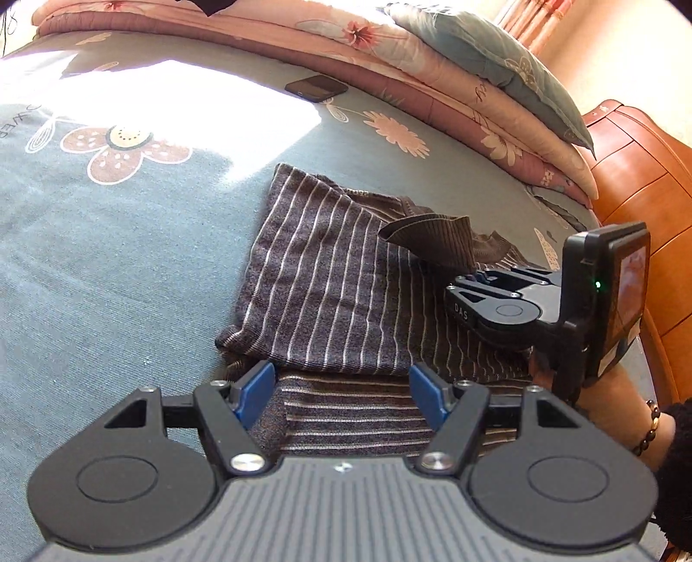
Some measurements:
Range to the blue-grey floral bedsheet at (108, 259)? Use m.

The blue-grey floral bedsheet at (108, 259) sits about 0.205 m away.

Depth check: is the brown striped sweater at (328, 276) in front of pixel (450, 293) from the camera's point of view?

No.

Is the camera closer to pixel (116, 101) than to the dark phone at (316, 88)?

Yes.

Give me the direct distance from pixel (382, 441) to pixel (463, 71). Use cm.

Roughly 80.2 cm.

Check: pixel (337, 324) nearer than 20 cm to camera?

No.

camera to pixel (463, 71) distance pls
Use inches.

I'd estimate 24.1 in.

